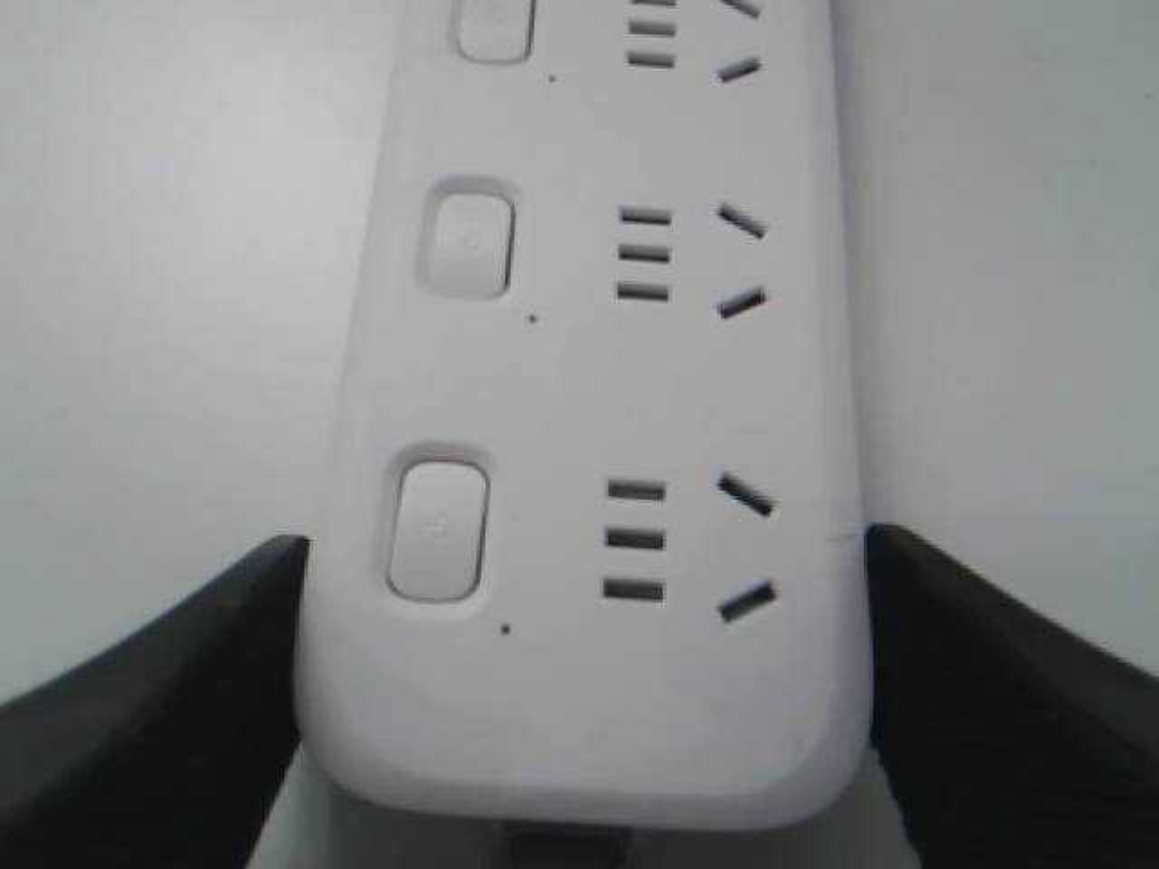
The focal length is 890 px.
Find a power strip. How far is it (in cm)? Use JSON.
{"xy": [585, 592], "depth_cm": 10.5}
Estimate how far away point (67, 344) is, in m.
0.156
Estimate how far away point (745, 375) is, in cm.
11.7
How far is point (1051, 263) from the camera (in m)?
0.172
